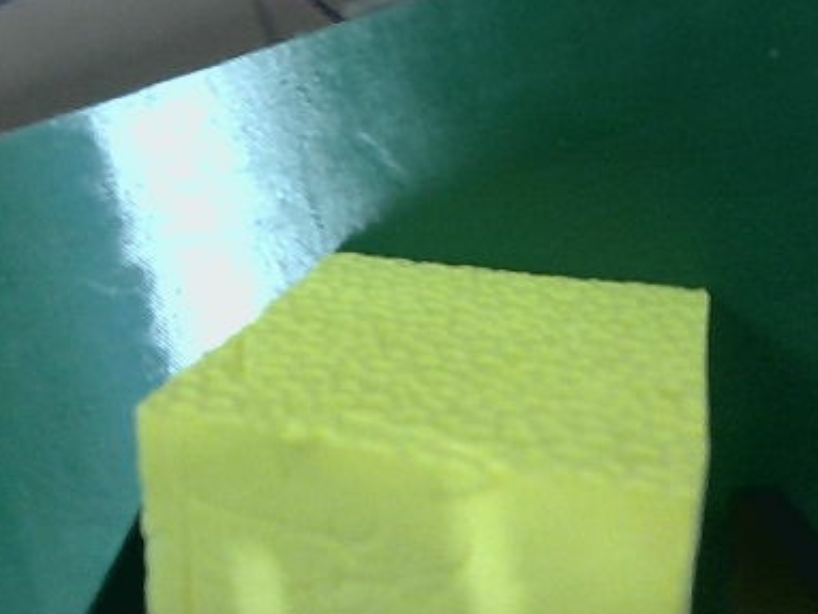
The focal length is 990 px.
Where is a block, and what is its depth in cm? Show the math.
Position in the image: (433, 467)
Edges: (140, 467), (707, 467)
Apparent size = 707 - 140 = 567 px
Real size: about 6.3 cm
Distance = focal length * real size / apparent size = 990 * 6.3 / 567 = 11.0 cm
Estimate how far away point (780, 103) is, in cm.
13.3
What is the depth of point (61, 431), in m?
0.183
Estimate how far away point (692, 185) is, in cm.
13.9
